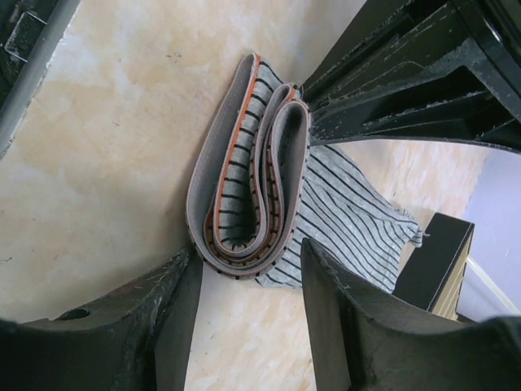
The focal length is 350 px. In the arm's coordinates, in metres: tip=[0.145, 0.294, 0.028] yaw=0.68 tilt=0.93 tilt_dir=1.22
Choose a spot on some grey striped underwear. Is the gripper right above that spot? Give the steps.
Grey striped underwear: pixel (278, 191)
Going straight down, the gripper lands at: (249, 246)
Error right in the image ~ 0.004 m
Error up in the image ~ 0.027 m
Image right, in the arm's axes = (cos(yaw), sin(yaw)) = (cos(0.68), sin(0.68)) = (0.778, 0.629)
Image up, in the arm's axes = (-sin(yaw), cos(yaw)) = (-0.629, 0.778)
Move = error right * image right + error up * image up = 0.004 * (0.778, 0.629) + 0.027 * (-0.629, 0.778) = (-0.014, 0.024) m
New position = tip + move = (0.145, 0.294) + (-0.014, 0.024) = (0.131, 0.318) m
Length of the move = sqrt((-0.014)**2 + 0.024**2) = 0.028 m
Lined up (within 0.02 m)? 0.028 >= 0.02, so no
